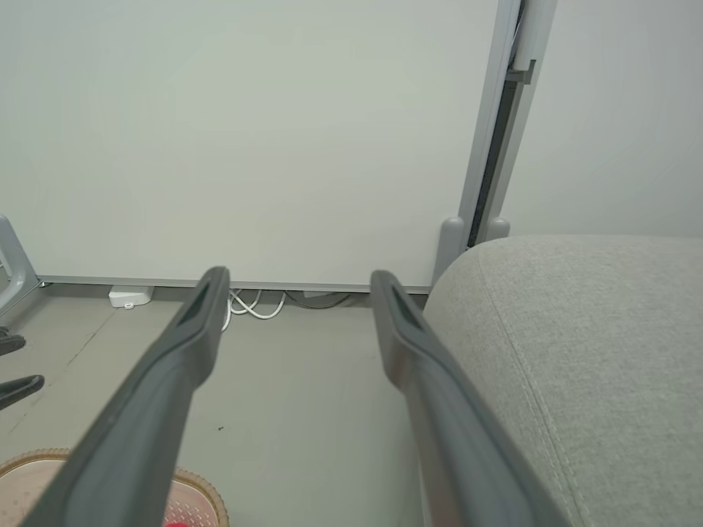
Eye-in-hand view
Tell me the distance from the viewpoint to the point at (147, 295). approx. 31.9 inches
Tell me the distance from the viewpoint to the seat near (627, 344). approx. 10.5 inches
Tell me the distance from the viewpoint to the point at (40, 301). approx. 31.1 inches
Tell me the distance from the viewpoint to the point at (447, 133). approx. 24.0 inches
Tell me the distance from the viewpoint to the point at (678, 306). approx. 11.6 inches
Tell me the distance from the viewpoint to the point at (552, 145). approx. 24.6 inches
